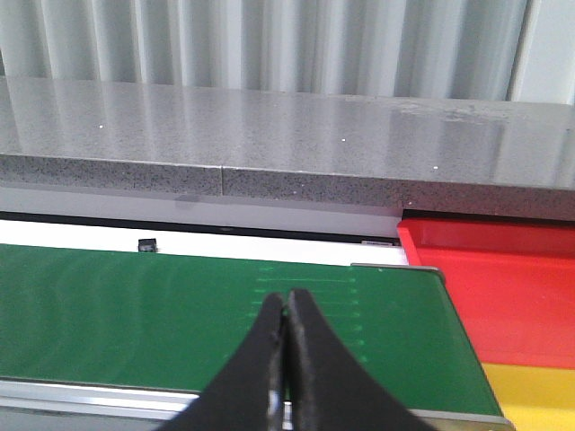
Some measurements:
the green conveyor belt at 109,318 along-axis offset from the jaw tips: 165 mm.
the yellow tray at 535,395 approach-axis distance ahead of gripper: 166 mm.
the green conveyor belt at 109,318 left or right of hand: Left.
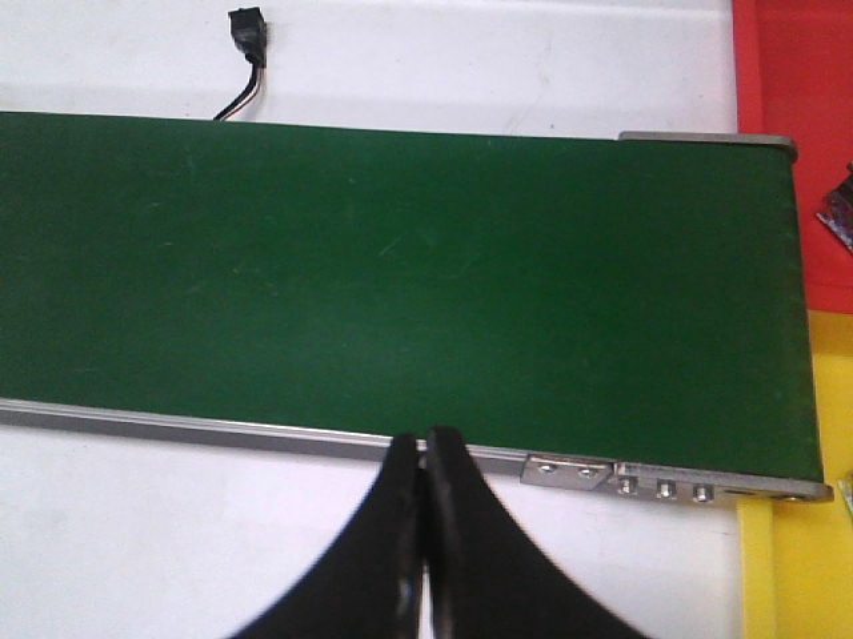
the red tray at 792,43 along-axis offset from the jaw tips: 340 mm.
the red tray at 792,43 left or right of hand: Right.
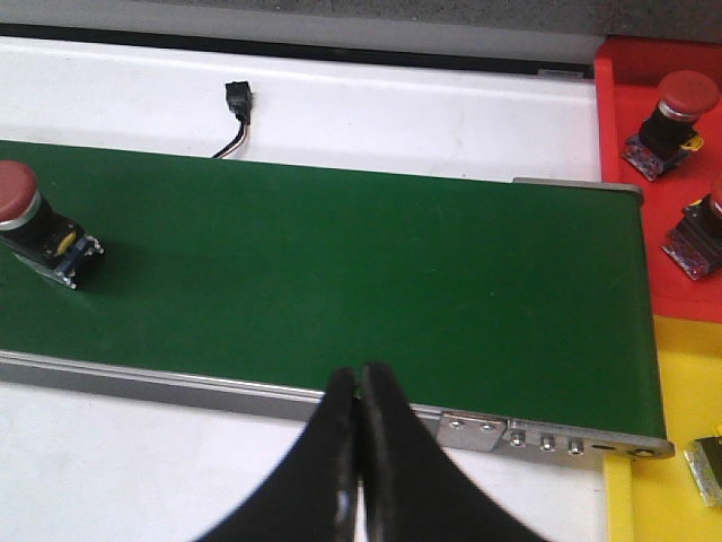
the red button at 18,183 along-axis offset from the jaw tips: 178 mm.
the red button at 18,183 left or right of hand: Left.
